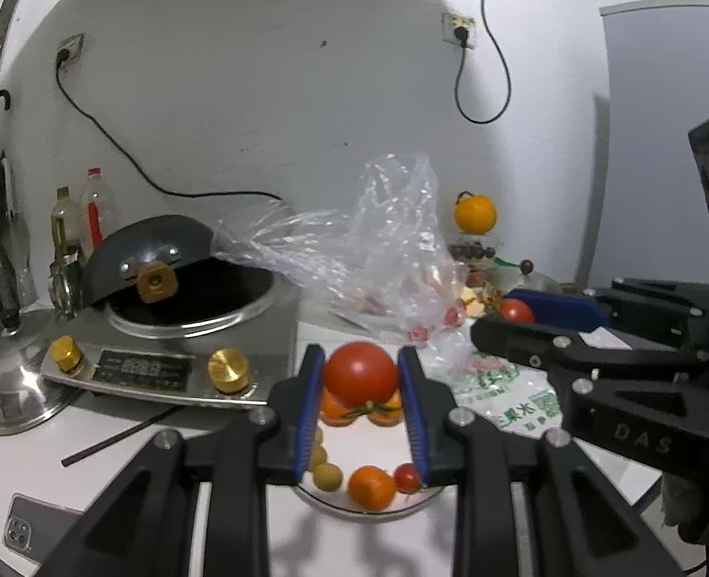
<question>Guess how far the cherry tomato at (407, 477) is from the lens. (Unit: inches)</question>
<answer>9.4</answer>
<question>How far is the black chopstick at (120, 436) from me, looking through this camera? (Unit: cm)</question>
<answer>26.1</answer>
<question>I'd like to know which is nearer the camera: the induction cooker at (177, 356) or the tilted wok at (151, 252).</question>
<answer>induction cooker</answer>
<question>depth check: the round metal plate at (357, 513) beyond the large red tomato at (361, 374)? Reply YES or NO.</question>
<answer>YES</answer>
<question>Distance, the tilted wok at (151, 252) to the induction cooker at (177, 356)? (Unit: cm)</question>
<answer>18.3</answer>
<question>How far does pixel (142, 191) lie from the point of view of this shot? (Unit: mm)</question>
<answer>584</answer>
